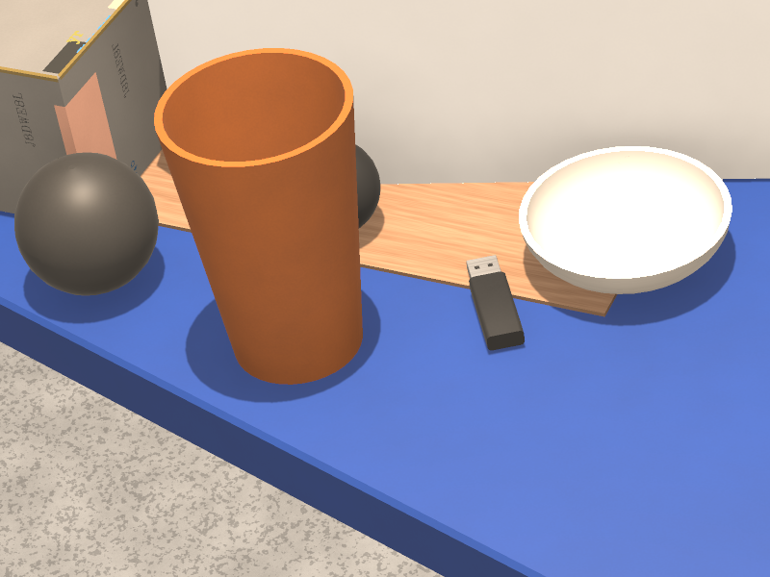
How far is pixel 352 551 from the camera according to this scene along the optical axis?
1.825 m

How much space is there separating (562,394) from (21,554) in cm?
108.7

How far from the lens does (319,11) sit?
35.81 inches

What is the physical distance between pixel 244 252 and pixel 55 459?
1153 mm

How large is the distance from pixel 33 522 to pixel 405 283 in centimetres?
104.0

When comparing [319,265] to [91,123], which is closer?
[319,265]

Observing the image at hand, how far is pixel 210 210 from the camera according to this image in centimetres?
81.8

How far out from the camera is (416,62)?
92.0 centimetres

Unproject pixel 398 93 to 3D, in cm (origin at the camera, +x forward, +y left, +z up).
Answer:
(93.1, -0.6, 7.8)

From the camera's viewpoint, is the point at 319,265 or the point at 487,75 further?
the point at 487,75

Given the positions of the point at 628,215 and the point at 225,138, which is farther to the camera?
the point at 628,215

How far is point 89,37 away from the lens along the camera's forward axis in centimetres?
93.0

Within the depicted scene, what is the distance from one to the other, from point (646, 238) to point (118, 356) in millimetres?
210

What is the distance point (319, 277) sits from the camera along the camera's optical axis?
84.2cm

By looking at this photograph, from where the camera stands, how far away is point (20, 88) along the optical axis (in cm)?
92.4

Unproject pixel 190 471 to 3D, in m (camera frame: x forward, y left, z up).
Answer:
(1.916, 0.161, -0.151)

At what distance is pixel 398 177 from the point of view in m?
0.959
